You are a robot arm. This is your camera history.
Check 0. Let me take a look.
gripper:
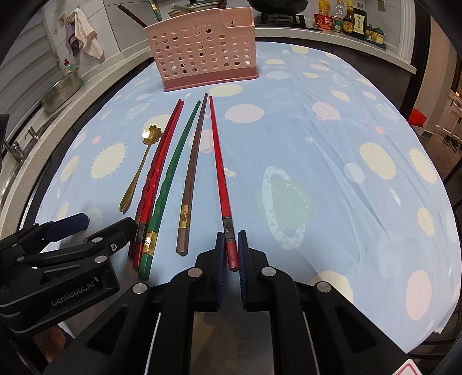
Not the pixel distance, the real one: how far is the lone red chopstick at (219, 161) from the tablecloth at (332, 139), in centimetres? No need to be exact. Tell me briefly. Looks like 13 centimeters.
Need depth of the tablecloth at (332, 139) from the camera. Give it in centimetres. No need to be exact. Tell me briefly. I'd say 17 centimeters.
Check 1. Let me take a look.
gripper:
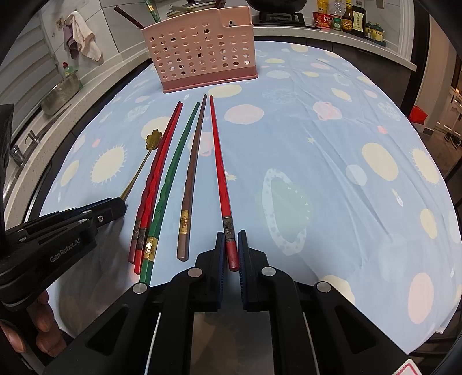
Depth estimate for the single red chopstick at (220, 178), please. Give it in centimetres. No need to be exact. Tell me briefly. 16 centimeters or so.
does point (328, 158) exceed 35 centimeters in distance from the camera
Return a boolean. false
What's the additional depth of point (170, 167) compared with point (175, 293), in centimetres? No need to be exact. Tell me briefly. 11 centimeters farther.
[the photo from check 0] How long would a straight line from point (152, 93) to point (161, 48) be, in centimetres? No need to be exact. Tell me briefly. That's roughly 10 centimeters.
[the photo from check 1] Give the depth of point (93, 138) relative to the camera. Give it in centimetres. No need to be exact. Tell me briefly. Looks like 25 centimeters.
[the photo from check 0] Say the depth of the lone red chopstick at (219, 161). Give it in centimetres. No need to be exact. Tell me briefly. Estimated at 17 centimeters.
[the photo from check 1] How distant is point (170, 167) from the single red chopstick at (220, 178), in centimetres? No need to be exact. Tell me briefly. Approximately 6 centimeters.
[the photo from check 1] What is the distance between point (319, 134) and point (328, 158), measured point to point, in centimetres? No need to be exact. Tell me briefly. Roughly 4 centimeters.
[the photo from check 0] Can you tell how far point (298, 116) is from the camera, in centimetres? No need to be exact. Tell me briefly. 20 centimeters from the camera.
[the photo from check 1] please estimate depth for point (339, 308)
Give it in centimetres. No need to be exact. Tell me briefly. The camera is 5 centimeters from point (339, 308).
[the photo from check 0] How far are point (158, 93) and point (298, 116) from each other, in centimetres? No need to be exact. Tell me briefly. 27 centimeters
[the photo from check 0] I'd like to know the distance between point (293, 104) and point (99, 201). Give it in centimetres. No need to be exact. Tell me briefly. About 27 centimeters, straight-line.
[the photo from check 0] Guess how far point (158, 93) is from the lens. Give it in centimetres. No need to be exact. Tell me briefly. Somewhere near 29 centimeters.
